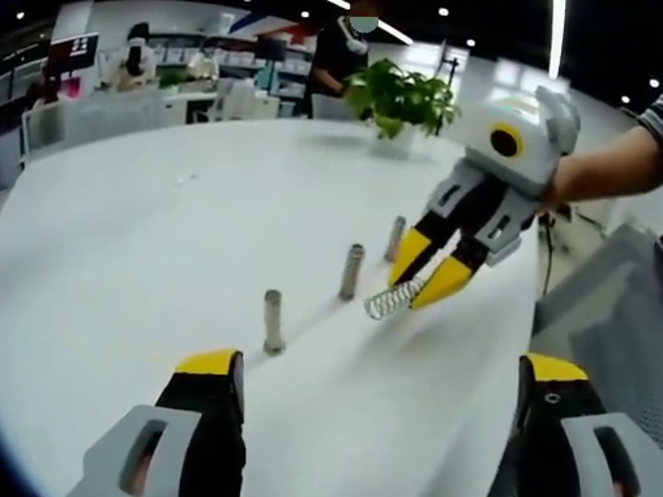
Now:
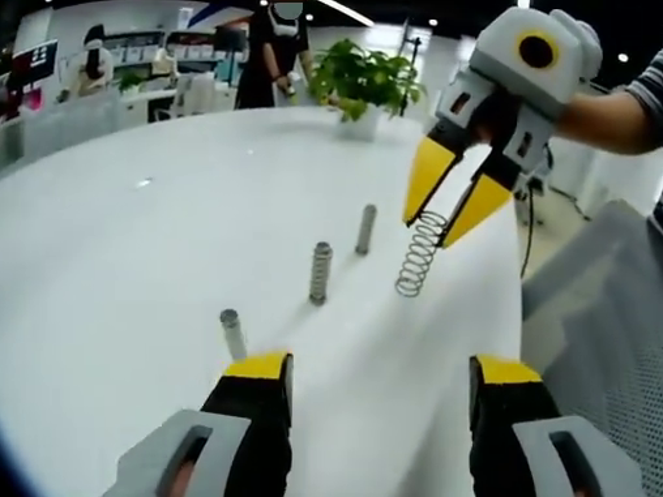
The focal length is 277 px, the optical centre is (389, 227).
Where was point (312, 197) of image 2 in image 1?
[347, 207]
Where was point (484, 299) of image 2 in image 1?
[498, 310]
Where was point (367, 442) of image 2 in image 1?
[376, 419]
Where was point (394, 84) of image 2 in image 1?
[431, 105]
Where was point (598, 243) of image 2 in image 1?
[608, 264]
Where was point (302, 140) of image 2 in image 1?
[339, 153]
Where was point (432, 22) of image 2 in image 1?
[470, 43]
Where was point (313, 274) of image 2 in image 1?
[345, 272]
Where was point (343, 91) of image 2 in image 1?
[382, 109]
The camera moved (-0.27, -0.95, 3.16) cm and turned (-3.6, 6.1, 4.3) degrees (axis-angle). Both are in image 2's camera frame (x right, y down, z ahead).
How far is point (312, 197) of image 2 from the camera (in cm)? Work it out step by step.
Match in image 1: (347, 207)
Lens distortion: small
With the camera's turn undone = (347, 207) rotated by (3.6, -6.1, -4.3) degrees = (314, 193)
Shift in y = 193 - 197 = -4 px, too small to triangulate
Depth ~ 41.4 cm
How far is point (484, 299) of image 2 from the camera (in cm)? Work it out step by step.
Match in image 1: (498, 310)
Lens distortion: too large to triangulate
Depth ~ 28.3 cm
